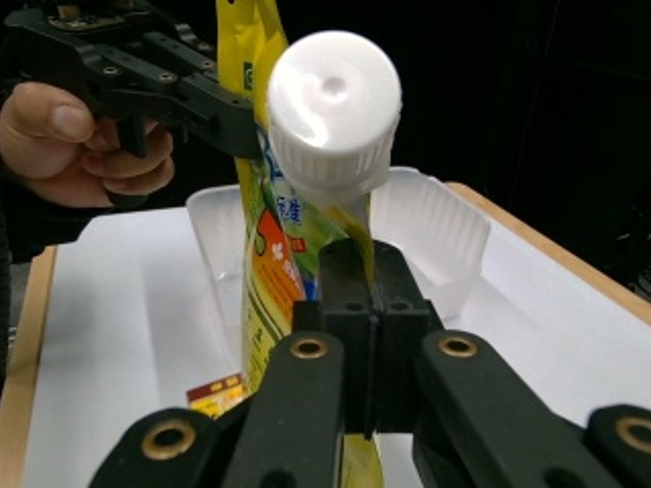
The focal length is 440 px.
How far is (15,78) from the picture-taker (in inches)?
8.44

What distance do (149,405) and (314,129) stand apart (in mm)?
286

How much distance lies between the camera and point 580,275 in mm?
504

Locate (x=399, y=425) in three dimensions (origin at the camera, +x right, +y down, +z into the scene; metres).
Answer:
(0.014, 0.035, 0.084)

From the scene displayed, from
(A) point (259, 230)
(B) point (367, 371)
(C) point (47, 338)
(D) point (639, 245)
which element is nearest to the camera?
(B) point (367, 371)

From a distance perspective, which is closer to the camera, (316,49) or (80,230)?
(316,49)

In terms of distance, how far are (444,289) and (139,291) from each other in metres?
0.273

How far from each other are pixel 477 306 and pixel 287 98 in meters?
0.378

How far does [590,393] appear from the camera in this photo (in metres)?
0.340

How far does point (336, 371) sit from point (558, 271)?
0.483m

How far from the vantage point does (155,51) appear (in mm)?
206

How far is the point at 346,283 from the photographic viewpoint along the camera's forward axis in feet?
0.307

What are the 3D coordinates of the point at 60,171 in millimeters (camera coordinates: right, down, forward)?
(-150, -41, 245)

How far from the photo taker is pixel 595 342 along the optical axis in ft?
1.275

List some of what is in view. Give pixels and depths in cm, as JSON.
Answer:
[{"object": "pouch", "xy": [271, 238], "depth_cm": 17.5}, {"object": "white screw cap", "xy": [332, 108], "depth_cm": 8.5}]

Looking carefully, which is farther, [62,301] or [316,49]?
[62,301]

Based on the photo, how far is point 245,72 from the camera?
6.50 inches

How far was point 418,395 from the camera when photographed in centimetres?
8.2
